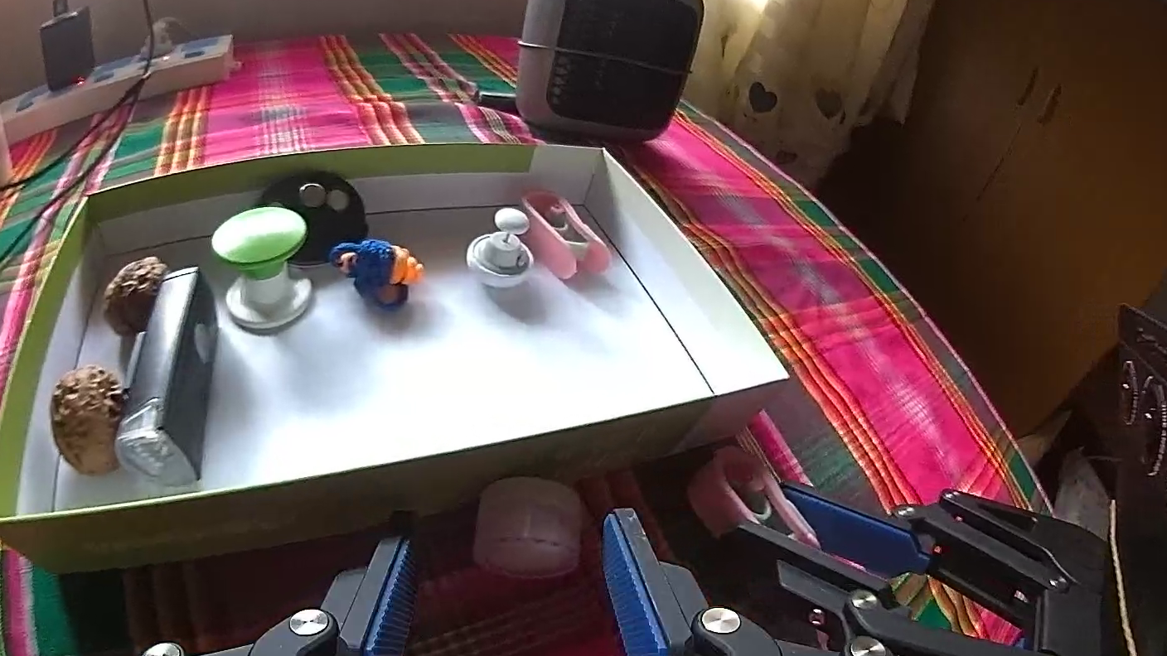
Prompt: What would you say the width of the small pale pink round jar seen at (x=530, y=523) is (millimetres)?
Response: about 26 millimetres

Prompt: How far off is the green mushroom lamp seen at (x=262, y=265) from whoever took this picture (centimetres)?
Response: about 14.4 centimetres

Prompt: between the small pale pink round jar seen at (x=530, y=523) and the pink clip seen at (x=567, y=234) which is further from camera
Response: the pink clip

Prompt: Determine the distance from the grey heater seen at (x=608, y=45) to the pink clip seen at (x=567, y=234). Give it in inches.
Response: about 6.2 inches

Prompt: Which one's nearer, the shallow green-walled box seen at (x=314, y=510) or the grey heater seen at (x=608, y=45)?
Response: the shallow green-walled box

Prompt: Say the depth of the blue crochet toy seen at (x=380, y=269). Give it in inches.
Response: about 6.8 inches

